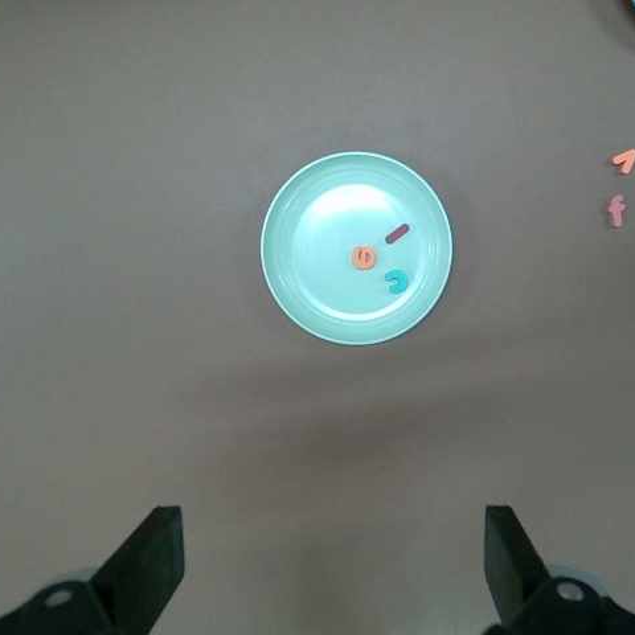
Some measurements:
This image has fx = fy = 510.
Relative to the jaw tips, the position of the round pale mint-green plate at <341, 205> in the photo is higher.
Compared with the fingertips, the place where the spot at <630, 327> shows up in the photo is higher.
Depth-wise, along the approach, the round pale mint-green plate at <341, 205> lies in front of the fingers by 39 centimeters.
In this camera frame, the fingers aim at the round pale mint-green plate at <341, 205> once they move up.
